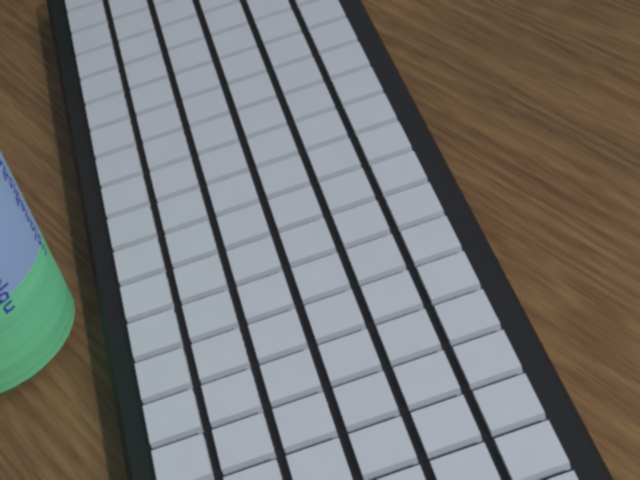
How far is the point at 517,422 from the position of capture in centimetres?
38.7

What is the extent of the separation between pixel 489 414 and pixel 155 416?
10.2 cm

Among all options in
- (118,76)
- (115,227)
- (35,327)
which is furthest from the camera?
(118,76)

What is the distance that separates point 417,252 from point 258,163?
82 millimetres

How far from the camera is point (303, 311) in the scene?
0.444 metres

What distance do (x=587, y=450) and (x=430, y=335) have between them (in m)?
0.064

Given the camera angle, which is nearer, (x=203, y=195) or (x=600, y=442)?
(x=600, y=442)

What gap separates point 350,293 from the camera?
1.445 ft

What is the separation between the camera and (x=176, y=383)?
429mm

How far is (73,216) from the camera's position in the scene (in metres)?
0.531

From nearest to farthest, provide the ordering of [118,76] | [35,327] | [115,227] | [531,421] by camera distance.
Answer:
[531,421]
[35,327]
[115,227]
[118,76]

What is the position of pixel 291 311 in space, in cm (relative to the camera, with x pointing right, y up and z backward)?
(-0.9, -2.3, -44.0)

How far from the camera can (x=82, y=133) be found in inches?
21.49

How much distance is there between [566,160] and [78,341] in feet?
0.599

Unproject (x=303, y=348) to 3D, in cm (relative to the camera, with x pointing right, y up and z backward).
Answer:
(-0.5, -3.4, -43.0)

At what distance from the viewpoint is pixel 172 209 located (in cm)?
49.3

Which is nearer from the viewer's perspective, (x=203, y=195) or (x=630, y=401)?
(x=630, y=401)

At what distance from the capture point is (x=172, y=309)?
1.490 feet

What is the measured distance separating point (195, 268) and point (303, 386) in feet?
0.235

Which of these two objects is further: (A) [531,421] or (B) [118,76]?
(B) [118,76]

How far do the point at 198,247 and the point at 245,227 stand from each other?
0.69 inches

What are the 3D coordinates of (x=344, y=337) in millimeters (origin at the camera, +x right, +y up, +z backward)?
(8, -30, -427)

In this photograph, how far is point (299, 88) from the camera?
531 millimetres
